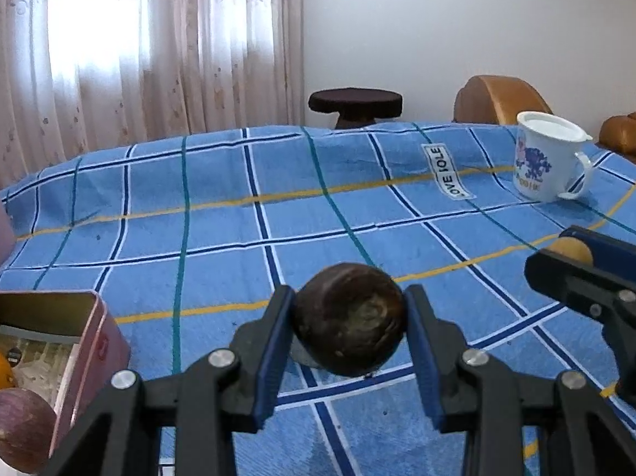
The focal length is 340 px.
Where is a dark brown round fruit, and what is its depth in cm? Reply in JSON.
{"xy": [351, 313], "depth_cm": 10.2}
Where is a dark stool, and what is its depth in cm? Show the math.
Location: (359, 107)
Edge pixels: (311, 110), (402, 104)
Apparent size = √((402 − 311)² + (110 − 104)²) = 91 px
Real size ≈ 56.2 cm
Distance from the camera = focal length × real size / apparent size = 340 × 56.2 / 91 = 210.0 cm
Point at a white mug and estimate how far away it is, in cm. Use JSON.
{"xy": [549, 142], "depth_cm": 33.8}
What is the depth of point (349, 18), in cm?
220.5
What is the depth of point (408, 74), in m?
2.31
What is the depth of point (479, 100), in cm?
141.2
